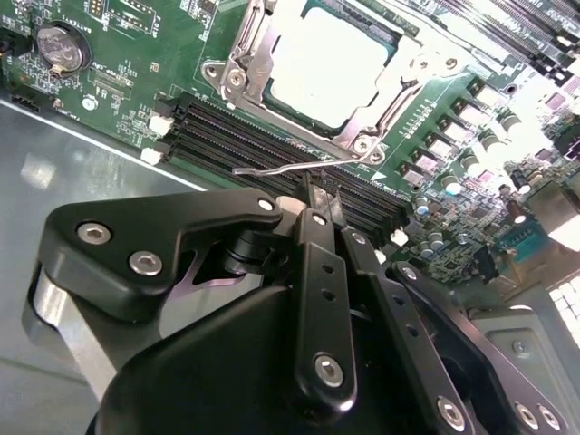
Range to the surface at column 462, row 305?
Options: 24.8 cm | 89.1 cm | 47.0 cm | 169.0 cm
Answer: 24.8 cm
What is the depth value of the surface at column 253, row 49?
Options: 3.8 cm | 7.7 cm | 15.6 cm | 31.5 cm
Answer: 15.6 cm
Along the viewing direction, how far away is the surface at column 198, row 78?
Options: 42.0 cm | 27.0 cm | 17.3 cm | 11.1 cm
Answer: 17.3 cm
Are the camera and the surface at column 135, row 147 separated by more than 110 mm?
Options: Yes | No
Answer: Yes
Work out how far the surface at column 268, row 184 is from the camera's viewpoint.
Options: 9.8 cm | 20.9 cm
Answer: 20.9 cm
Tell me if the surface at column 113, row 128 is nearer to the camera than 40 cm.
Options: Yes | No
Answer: Yes
